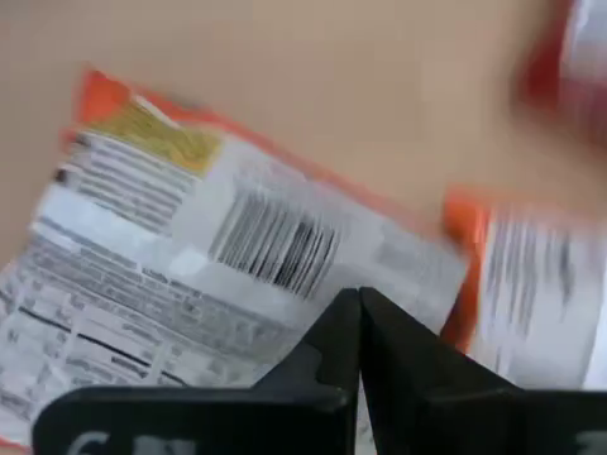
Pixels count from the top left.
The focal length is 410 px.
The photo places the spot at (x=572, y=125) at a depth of 16.6 cm.
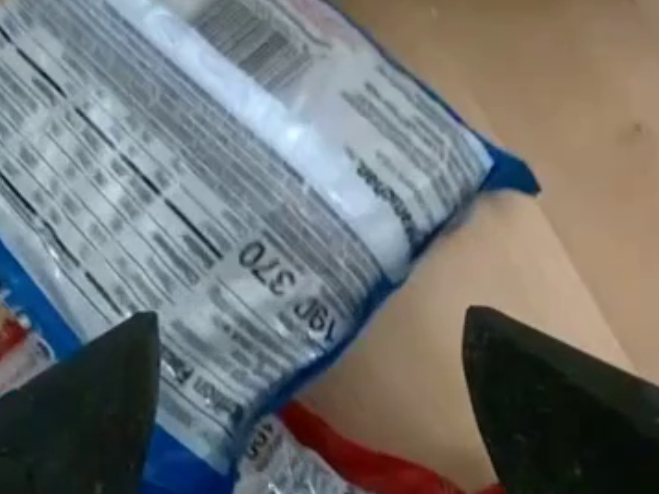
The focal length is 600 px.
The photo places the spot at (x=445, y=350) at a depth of 15.4 cm.
